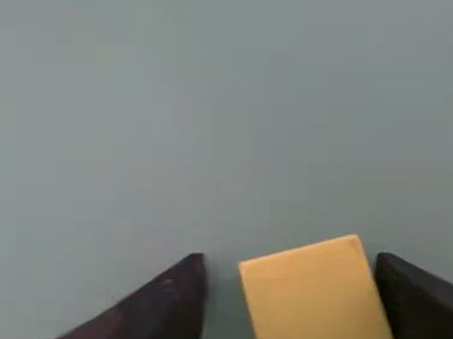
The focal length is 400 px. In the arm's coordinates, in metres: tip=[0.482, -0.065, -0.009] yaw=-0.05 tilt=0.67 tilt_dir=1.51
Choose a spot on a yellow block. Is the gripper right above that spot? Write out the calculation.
Yellow block: pixel (314, 309)
Going straight down, the gripper lands at: (290, 278)
Gap right in the image: about 0.002 m
Gap up in the image: about -0.010 m
Image right, in the arm's axes = (cos(yaw), sin(yaw)) = (cos(-0.05), sin(-0.05)) = (0.999, -0.050)
Image up, in the arm's axes = (-sin(yaw), cos(yaw)) = (0.050, 0.999)
Move = gap right * image right + gap up * image up = 0.002 * (0.999, -0.050) + (-0.010) * (0.050, 0.999) = (0.001, -0.010) m
Target = tip + move = (0.482, -0.065) + (0.001, -0.010) = (0.483, -0.075) m
Distance to move = sqrt(0.001^2 + (-0.010)^2) = 0.010 m
Lined up (within 0.02 m)? 0.010 < 0.02, so yes
